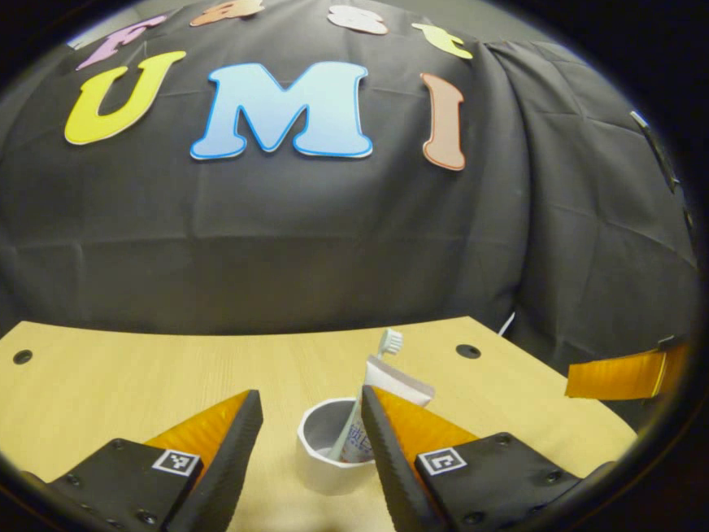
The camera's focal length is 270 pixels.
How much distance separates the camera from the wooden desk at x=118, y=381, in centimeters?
Roughly 23.1 cm.
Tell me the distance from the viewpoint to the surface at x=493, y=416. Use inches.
Close to 12.2 in.
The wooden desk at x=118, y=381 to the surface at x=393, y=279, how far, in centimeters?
roughly 65.5 cm
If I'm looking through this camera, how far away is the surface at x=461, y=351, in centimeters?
53.0 cm from the camera.
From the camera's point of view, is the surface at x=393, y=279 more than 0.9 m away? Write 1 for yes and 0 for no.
0
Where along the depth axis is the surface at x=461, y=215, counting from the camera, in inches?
Maybe 27.6 in.
